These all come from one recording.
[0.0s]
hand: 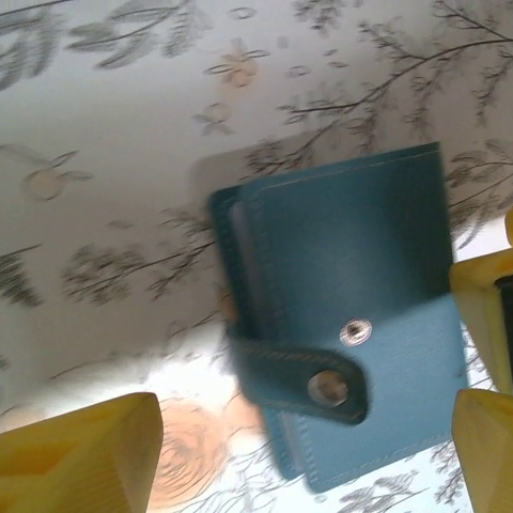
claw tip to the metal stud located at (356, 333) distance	4.1 cm
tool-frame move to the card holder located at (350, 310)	1.4 cm right, 0.1 cm up, 3.9 cm forward
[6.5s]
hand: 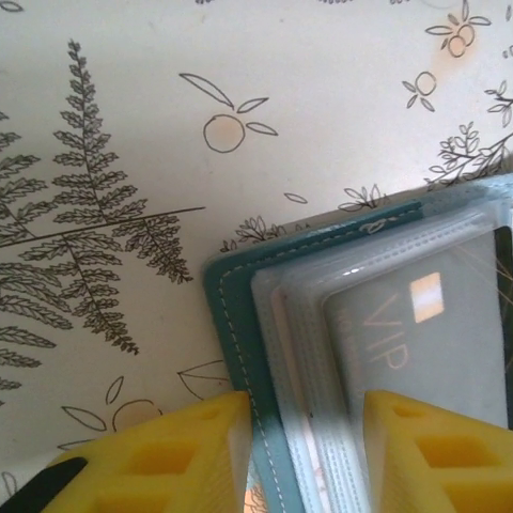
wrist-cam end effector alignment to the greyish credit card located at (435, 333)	3.2 cm right, 1.0 cm up
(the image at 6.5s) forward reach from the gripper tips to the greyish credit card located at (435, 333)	1.5 cm
